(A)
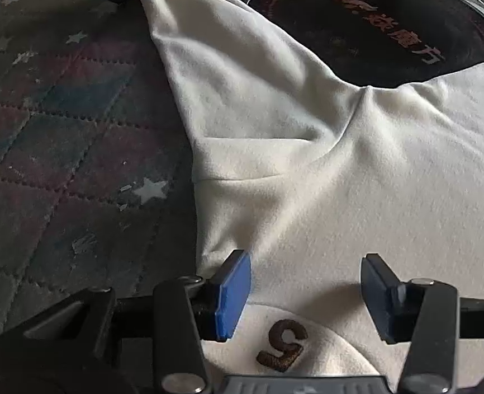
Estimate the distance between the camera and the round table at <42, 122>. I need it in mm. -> 235
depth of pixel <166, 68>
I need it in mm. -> 253
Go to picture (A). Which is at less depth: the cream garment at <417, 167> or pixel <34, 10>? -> cream garment at <417, 167>
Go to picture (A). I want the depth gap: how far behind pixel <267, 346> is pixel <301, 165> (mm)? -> 54
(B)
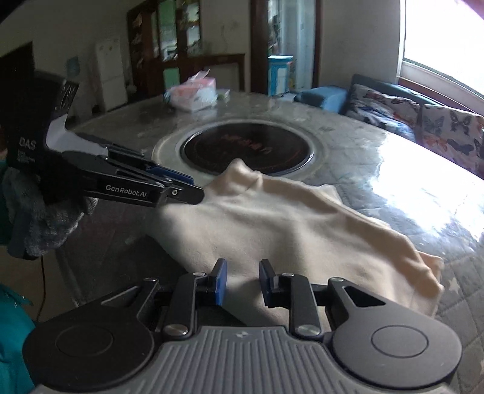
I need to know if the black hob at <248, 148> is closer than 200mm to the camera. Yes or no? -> no
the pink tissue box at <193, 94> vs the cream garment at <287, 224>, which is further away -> pink tissue box
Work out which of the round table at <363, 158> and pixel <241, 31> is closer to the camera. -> round table at <363, 158>
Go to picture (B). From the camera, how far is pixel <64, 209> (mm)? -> 142
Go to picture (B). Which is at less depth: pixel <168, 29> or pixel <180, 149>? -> pixel <180, 149>
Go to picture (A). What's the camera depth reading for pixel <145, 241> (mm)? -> 188
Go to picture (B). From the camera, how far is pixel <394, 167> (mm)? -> 336
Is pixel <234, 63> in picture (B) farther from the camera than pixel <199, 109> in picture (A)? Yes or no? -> yes
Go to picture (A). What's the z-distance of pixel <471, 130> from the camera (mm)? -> 224
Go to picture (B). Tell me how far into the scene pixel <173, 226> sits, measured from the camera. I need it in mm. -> 195
